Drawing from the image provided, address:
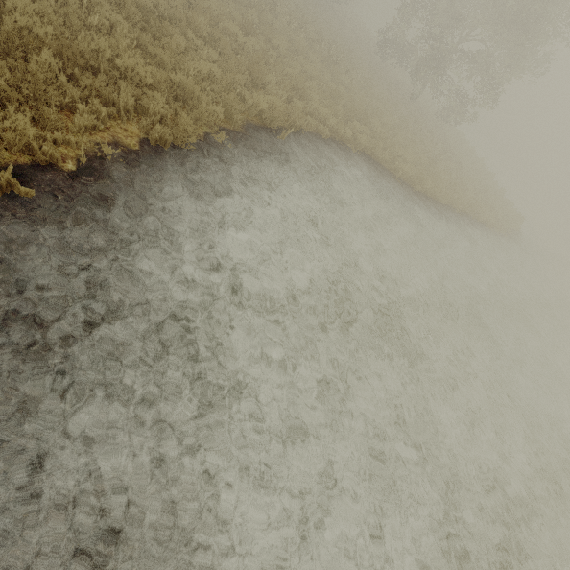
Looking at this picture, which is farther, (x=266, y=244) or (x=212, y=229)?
(x=266, y=244)

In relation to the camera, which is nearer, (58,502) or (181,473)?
(58,502)

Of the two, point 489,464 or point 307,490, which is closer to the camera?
point 307,490

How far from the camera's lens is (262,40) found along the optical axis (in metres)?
12.6

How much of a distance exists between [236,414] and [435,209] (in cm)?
1427

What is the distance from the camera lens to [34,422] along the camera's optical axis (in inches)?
122

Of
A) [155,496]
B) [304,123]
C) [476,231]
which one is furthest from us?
[476,231]

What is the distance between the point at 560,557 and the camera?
22.0 ft

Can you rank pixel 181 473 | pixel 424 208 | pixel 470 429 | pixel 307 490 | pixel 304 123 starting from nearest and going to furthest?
pixel 181 473 → pixel 307 490 → pixel 470 429 → pixel 304 123 → pixel 424 208

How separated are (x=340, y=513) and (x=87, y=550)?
322 centimetres

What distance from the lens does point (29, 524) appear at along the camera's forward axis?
2.72 metres

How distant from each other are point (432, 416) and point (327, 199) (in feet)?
21.1

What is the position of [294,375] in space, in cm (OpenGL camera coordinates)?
(16, -157, -530)

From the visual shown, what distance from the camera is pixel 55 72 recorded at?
544 cm

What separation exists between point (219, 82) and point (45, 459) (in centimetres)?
907

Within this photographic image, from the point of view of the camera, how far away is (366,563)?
4.28 metres

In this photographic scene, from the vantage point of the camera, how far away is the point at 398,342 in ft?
24.9

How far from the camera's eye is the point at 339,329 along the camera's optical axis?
6621 millimetres

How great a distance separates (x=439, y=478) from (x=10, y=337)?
23.8ft

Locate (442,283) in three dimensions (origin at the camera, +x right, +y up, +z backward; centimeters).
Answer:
(561, 5, -1100)

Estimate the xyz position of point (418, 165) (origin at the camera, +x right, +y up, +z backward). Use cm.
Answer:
(703, 627, -1632)

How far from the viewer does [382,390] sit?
6358mm

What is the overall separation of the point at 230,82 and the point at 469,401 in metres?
11.0
